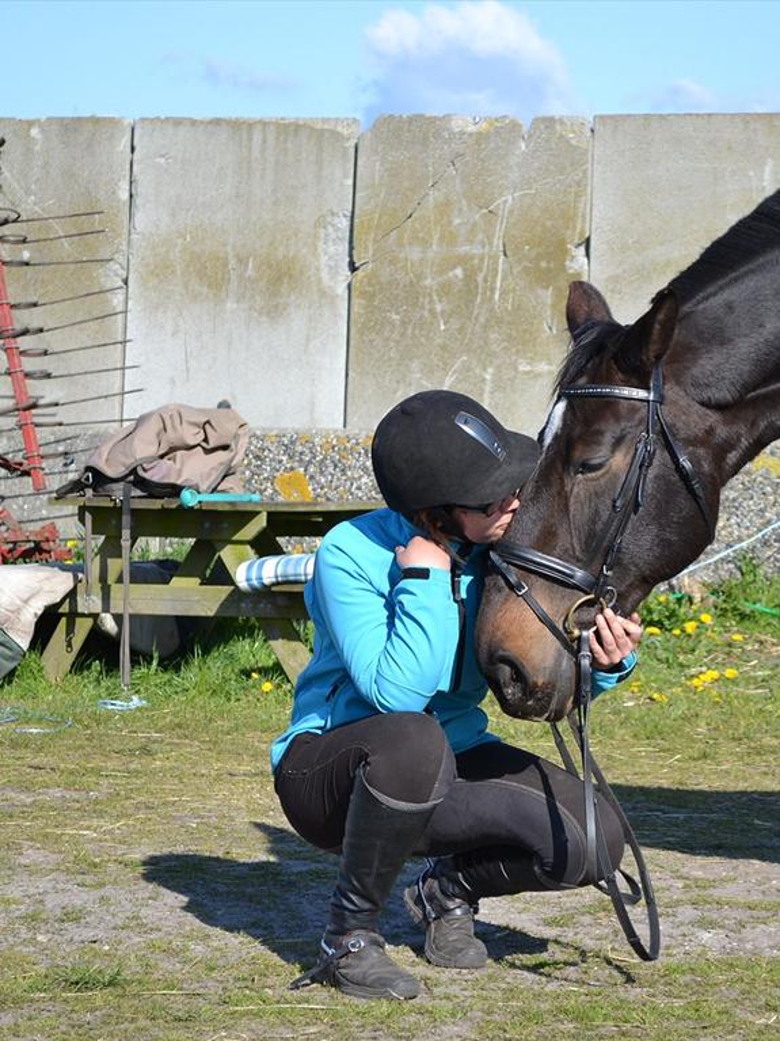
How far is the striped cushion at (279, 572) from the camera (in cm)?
678.5
